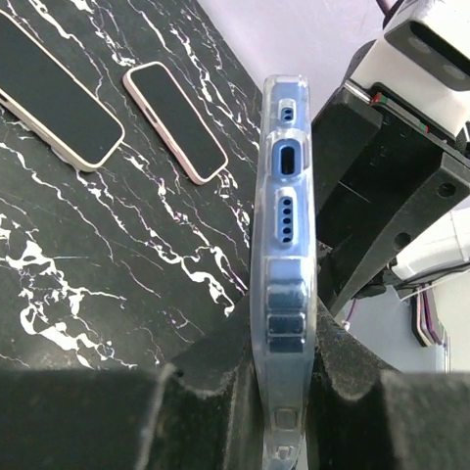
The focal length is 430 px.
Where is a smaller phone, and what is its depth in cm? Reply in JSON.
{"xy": [152, 85], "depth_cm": 49.4}
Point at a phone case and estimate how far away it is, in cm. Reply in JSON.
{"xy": [63, 151], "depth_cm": 37.7}
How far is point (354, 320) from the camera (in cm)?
71.9
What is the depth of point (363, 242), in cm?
21.2
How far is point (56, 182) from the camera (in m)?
0.371
